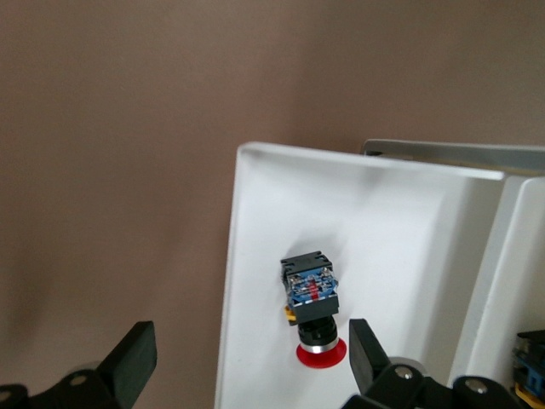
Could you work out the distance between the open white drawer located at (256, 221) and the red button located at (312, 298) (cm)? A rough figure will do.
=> Just about 7cm.
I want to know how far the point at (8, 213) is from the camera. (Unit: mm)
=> Somewhere near 351mm.
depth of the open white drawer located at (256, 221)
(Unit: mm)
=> 244mm.
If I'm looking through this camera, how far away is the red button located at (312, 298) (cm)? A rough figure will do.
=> The depth is 24cm.
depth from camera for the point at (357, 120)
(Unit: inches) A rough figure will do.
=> Its depth is about 15in.
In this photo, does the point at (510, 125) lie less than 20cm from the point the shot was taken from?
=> Nope
